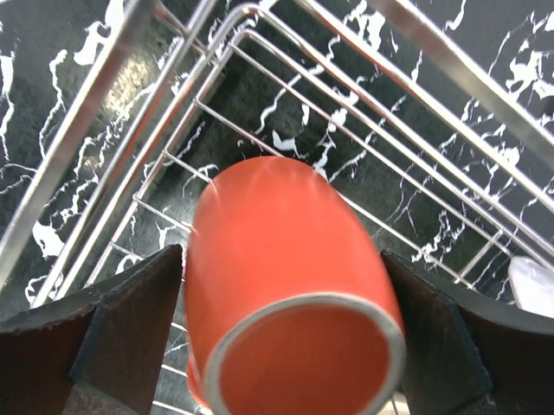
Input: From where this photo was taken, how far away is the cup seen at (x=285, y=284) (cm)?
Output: 8.8 centimeters
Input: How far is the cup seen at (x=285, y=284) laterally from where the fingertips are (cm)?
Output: 0.3 centimeters to the right
